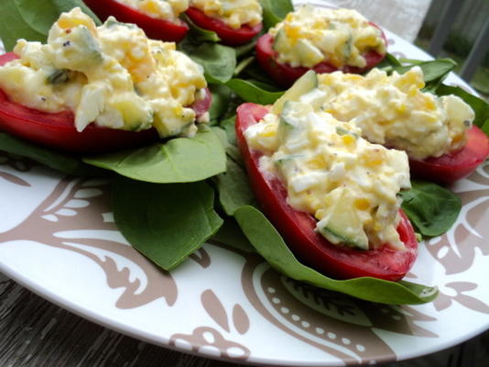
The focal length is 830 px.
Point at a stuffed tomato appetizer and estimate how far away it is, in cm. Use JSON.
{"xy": [328, 185], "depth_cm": 23.6}
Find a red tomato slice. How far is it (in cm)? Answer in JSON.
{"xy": [306, 222], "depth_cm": 23.5}
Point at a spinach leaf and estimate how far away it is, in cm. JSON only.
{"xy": [315, 278], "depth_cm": 22.6}
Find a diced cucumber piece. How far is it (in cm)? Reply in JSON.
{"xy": [342, 220], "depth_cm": 23.0}
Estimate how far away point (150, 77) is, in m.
0.251
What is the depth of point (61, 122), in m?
0.239
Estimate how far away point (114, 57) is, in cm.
24.3
